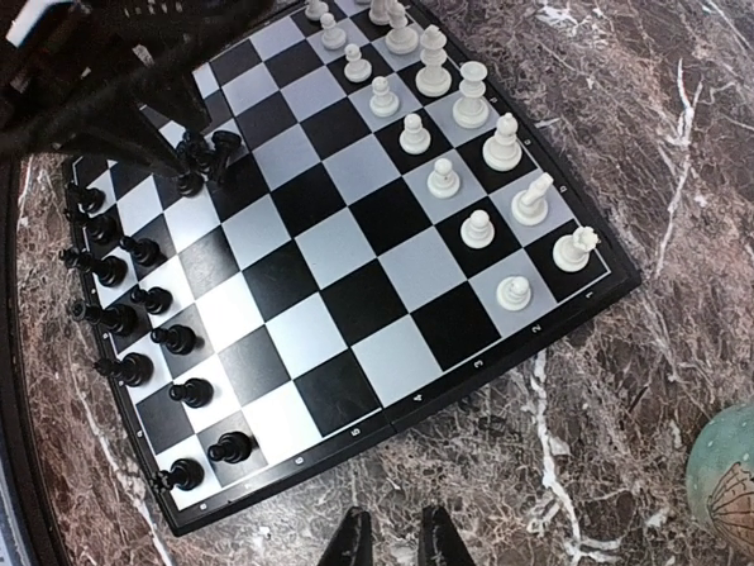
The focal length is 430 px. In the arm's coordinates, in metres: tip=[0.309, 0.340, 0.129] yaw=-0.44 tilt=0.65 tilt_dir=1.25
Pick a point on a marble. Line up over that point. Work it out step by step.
Marble: pixel (671, 101)
Where the gripper would land: (417, 456)
Gap right in the image ≈ 0.173 m
Gap up in the image ≈ 0.205 m
Image right, in the arm's axes = (cos(yaw), sin(yaw)) = (cos(-0.44), sin(-0.44)) = (0.905, -0.426)
Image up, in the arm's axes = (-sin(yaw), cos(yaw)) = (0.426, 0.905)
Move = gap right × image right + gap up × image up = 0.173 × (0.905, -0.426) + 0.205 × (0.426, 0.905) = (0.244, 0.112) m
Target = tip + move = (0.309, 0.340) + (0.244, 0.112) = (0.553, 0.452) m
Distance to move = √(0.244² + 0.112²) = 0.268 m
Already lined up (within 0.02 m)? 0.268 ≥ 0.02, so no
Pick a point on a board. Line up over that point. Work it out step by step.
Board: pixel (333, 291)
Where the gripper would land: (417, 456)
Gap right in the image ≈ -0.039 m
Gap up in the image ≈ 0.080 m
Image right, in the arm's axes = (cos(yaw), sin(yaw)) = (cos(-0.44), sin(-0.44)) = (0.905, -0.426)
Image up, in the arm's axes = (-sin(yaw), cos(yaw)) = (0.426, 0.905)
Move = gap right × image right + gap up × image up = -0.039 × (0.905, -0.426) + 0.080 × (0.426, 0.905) = (-0.001, 0.089) m
Target = tip + move = (0.309, 0.340) + (-0.001, 0.089) = (0.308, 0.429) m
Distance to move = √((-0.001)² + 0.089²) = 0.089 m
Already lined up (within 0.02 m)? 0.089 ≥ 0.02, so no
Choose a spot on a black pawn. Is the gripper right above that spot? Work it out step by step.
Black pawn: pixel (234, 446)
Where the gripper would land: (417, 456)
Gap right in the image ≈ -0.087 m
Gap up in the image ≈ 0.004 m
Image right, in the arm's axes = (cos(yaw), sin(yaw)) = (cos(-0.44), sin(-0.44)) = (0.905, -0.426)
Image up, in the arm's axes = (-sin(yaw), cos(yaw)) = (0.426, 0.905)
Move = gap right × image right + gap up × image up = -0.087 × (0.905, -0.426) + 0.004 × (0.426, 0.905) = (-0.077, 0.041) m
Target = tip + move = (0.309, 0.340) + (-0.077, 0.041) = (0.232, 0.381) m
Distance to move = √((-0.077)² + 0.041²) = 0.087 m
Lined up (within 0.02 m)? 0.087 ≥ 0.02, so no
